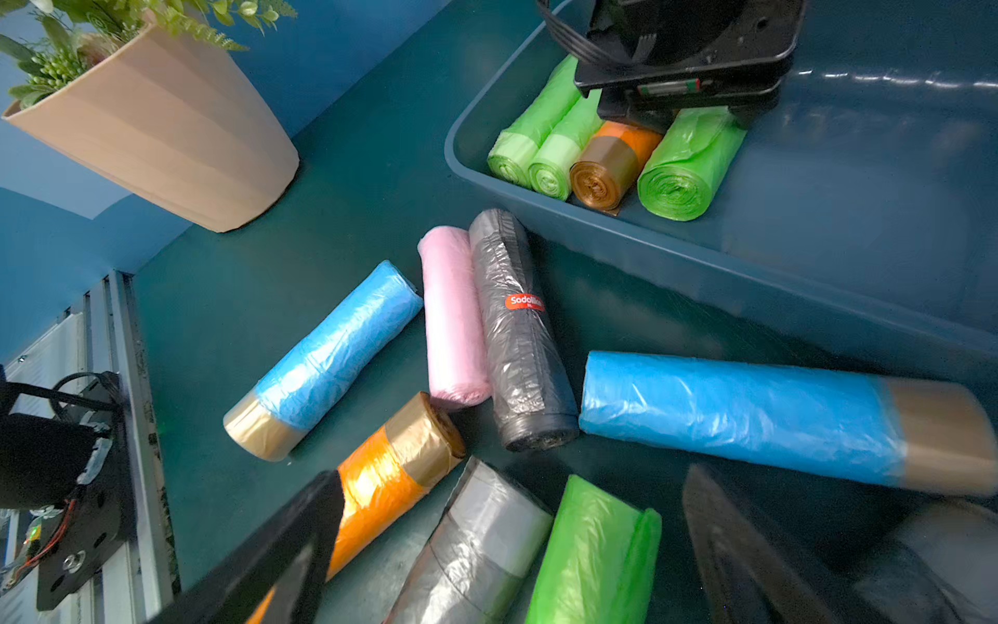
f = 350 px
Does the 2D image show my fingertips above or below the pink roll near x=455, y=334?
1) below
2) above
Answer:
1) below
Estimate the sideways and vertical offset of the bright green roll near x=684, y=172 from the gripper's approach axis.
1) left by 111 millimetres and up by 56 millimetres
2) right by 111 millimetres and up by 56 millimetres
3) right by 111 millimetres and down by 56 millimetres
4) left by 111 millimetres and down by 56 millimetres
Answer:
2) right by 111 millimetres and up by 56 millimetres
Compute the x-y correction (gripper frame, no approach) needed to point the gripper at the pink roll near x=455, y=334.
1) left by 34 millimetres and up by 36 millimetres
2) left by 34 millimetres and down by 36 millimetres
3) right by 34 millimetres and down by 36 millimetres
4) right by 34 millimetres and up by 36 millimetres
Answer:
2) left by 34 millimetres and down by 36 millimetres
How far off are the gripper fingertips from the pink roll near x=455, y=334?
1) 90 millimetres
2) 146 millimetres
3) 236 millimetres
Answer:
2) 146 millimetres
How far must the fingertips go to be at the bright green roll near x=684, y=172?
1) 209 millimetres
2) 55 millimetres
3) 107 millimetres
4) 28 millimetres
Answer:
1) 209 millimetres
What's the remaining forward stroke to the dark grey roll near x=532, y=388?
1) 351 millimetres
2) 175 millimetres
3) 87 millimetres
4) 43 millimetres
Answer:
3) 87 millimetres
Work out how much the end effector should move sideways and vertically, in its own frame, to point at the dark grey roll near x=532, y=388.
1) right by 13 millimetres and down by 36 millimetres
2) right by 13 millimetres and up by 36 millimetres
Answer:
1) right by 13 millimetres and down by 36 millimetres
